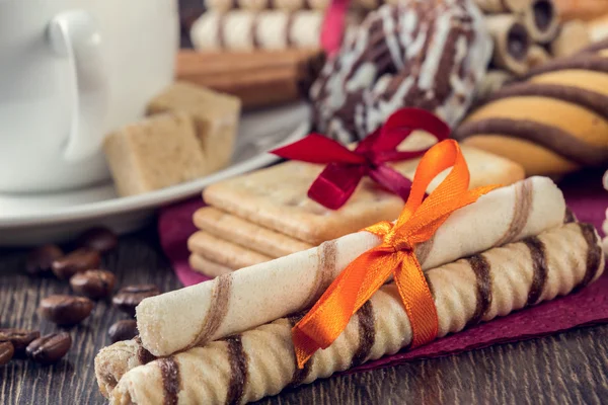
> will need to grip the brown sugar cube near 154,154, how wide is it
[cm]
2.7 centimetres wide.
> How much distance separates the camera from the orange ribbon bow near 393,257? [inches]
Somewhere near 12.0 inches.
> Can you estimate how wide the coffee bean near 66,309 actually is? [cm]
Something like 0.8 centimetres.
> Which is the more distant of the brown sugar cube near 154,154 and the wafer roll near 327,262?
It's the brown sugar cube.
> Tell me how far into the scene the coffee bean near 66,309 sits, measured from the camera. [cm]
The camera is 32.9 centimetres from the coffee bean near 66,309.
